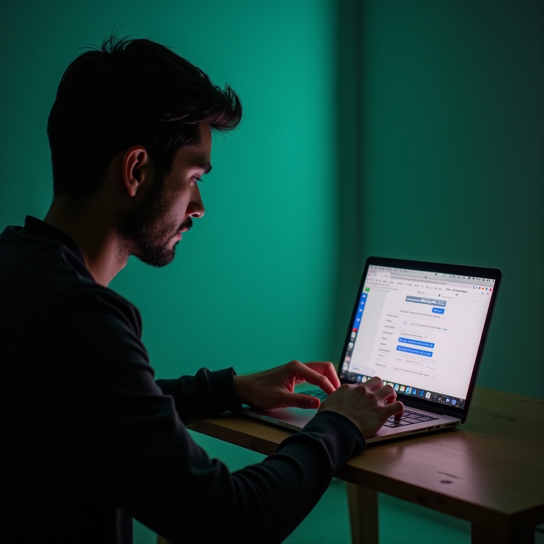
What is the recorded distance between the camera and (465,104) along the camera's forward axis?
202 centimetres

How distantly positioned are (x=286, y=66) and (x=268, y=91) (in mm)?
133

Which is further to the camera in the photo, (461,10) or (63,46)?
(461,10)

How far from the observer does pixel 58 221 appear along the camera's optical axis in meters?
0.89

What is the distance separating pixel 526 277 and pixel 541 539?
31.2 inches

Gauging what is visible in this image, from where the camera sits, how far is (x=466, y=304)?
115 cm

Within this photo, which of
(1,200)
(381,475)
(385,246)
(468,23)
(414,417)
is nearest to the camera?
(381,475)

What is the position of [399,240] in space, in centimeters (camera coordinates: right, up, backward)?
(48, 12, -228)

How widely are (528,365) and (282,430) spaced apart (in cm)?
116

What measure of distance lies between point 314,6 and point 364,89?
361 mm

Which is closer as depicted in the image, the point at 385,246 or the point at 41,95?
the point at 41,95

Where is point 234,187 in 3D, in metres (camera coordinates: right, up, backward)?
(-0.13, 0.28, -2.03)

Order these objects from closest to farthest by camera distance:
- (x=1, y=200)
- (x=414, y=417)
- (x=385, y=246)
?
1. (x=414, y=417)
2. (x=1, y=200)
3. (x=385, y=246)

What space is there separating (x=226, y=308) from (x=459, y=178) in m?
0.90

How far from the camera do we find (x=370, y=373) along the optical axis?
128 centimetres

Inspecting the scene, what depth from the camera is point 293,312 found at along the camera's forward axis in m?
2.25

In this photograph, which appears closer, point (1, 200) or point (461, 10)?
point (1, 200)

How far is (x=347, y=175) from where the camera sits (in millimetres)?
2406

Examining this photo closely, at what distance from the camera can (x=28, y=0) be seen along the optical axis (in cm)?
154

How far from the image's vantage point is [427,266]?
1241 mm

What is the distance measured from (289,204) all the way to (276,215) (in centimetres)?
8

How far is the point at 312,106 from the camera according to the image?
7.45 ft

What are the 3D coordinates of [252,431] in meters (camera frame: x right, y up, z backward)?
(-0.03, -0.27, -1.03)
